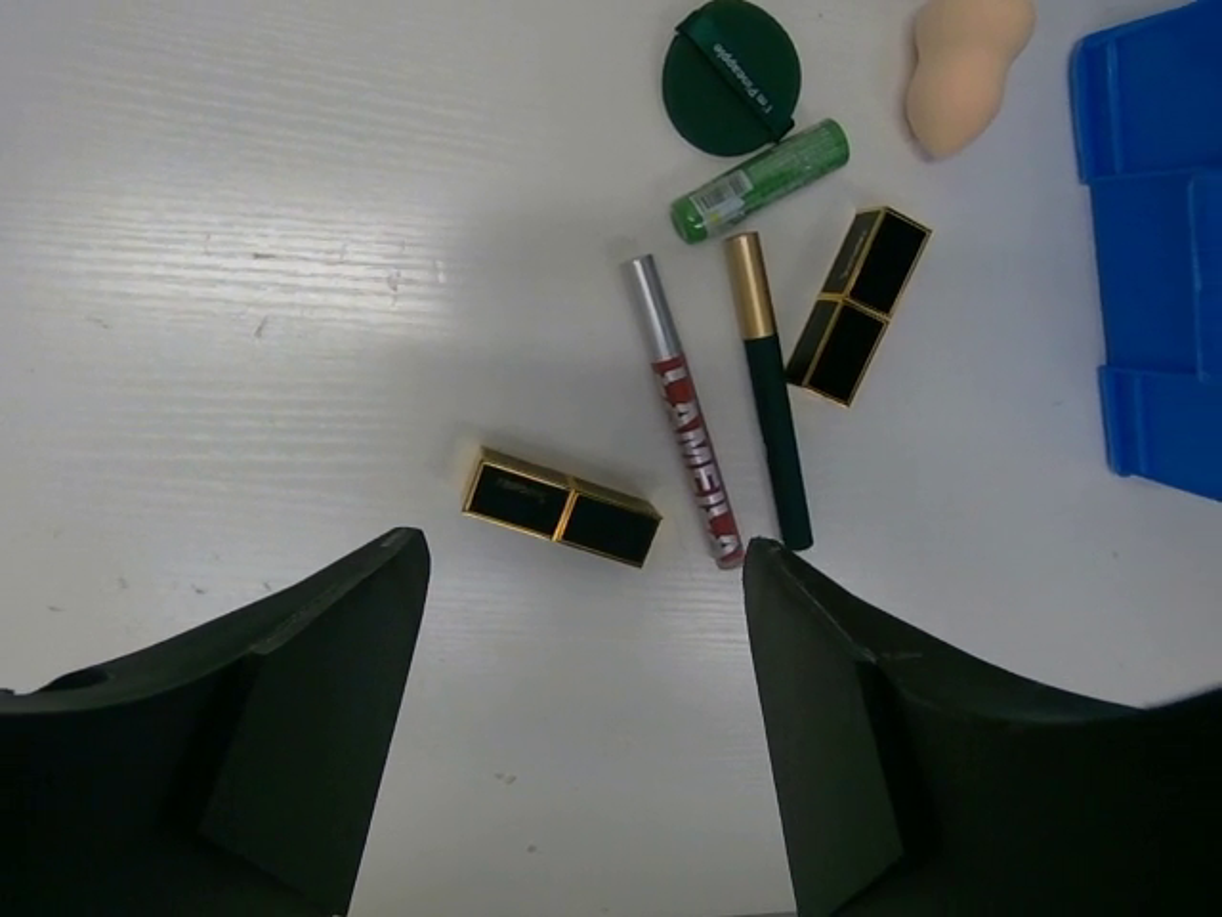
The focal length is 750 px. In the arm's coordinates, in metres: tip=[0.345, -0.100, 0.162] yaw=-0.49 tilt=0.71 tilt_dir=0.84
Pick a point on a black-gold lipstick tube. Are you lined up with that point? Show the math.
Black-gold lipstick tube: at (749, 277)
Where the gripper would land if lowered straight down: (521, 433)
Offset right in the picture ≈ 0.085 m
Offset up in the picture ≈ 0.060 m
Picture right, in the arm's axes = (cos(yaw), sin(yaw)) = (cos(-0.49), sin(-0.49)) = (0.882, -0.471)
Picture up, in the arm's axes = (-sin(yaw), cos(yaw)) = (0.471, 0.882)
Move = offset right × picture right + offset up × picture up = 0.085 × (0.882, -0.471) + 0.060 × (0.471, 0.882) = (0.103, 0.013) m
Goal = tip + move = (0.345, -0.100) + (0.103, 0.013) = (0.448, -0.087) m
Distance to move = √(0.103² + 0.013²) = 0.104 m
Lined up (within 0.02 m)? 0.104 ≥ 0.02, so no
